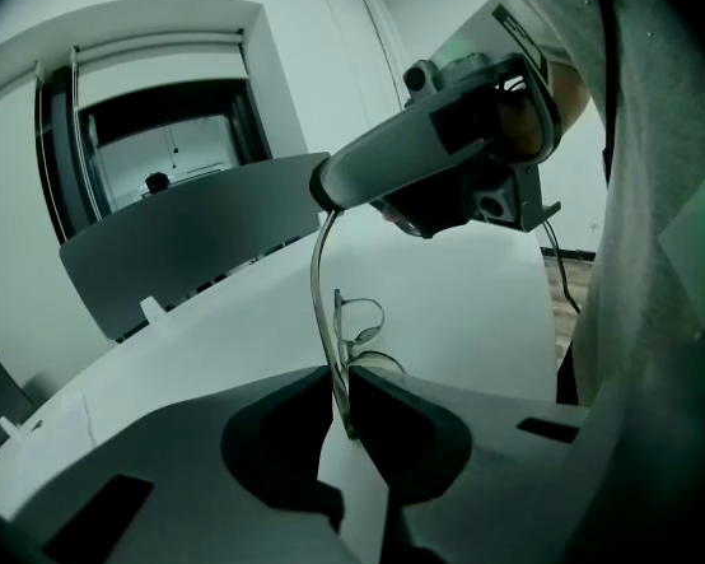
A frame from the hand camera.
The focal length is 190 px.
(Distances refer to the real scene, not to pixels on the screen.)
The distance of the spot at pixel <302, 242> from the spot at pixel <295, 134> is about 46.8 cm.
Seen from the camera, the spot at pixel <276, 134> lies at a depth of 66.8 cm.
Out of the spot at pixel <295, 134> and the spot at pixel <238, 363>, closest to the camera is the spot at pixel <238, 363>.
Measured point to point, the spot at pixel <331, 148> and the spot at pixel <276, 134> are 25.2 cm apart.
